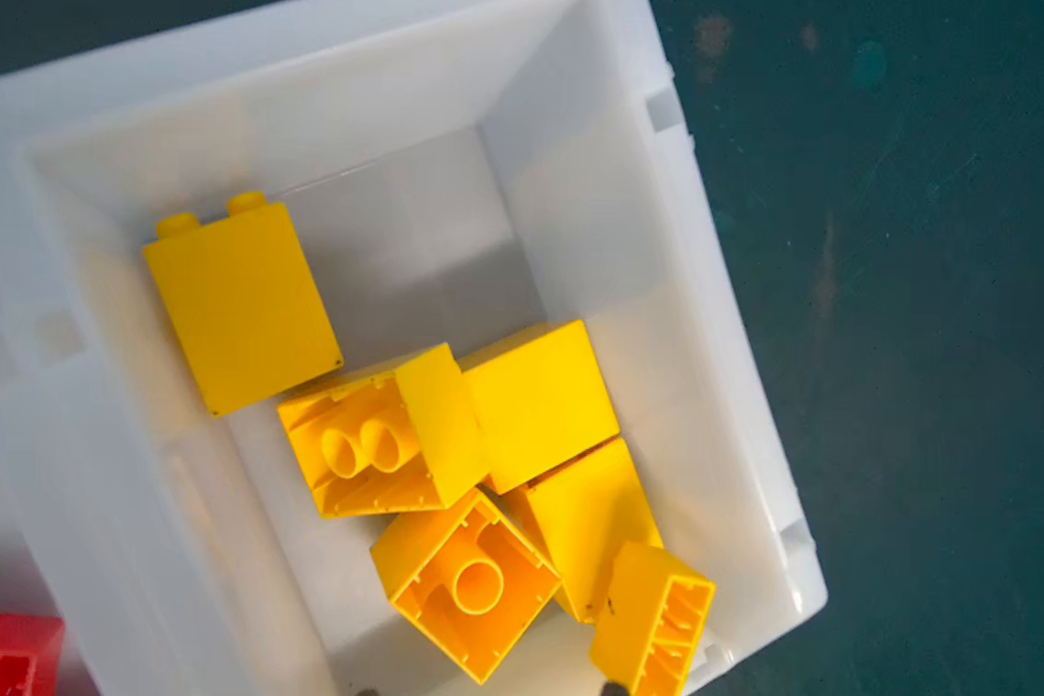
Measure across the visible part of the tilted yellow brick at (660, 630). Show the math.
Actual span: about 2.7 cm
Opposite edges: (597, 611), (700, 642)
Apparent span = sqrt((700 - 597)^2 + (642 - 611)^2) = 108 px
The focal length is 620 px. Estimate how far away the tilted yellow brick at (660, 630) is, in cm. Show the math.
Distance = focal length * actual span / apparent span = 620 * 2.7 / 108 = 15.5 cm
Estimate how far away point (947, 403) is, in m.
0.25
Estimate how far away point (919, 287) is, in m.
0.24
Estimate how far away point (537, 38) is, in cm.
13.1
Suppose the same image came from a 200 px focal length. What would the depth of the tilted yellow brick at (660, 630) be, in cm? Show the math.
Distance = focal length * actual span / apparent span = 200 * 2.7 / 108 = 5.0 cm
